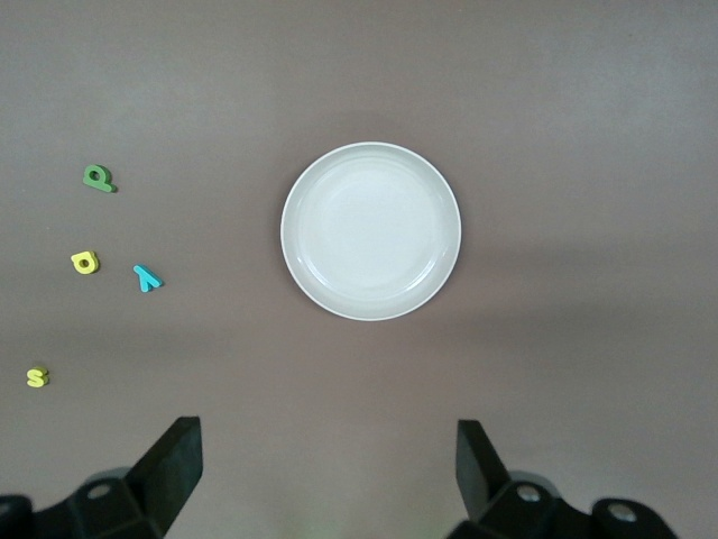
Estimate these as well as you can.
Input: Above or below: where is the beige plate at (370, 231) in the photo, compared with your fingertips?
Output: Above
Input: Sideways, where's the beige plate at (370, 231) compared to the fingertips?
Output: 2.4cm to the right
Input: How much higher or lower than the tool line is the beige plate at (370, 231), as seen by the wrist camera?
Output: 6.5cm up
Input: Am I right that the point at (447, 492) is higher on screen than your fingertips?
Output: No
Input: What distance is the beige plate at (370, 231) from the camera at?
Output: About 49.7cm
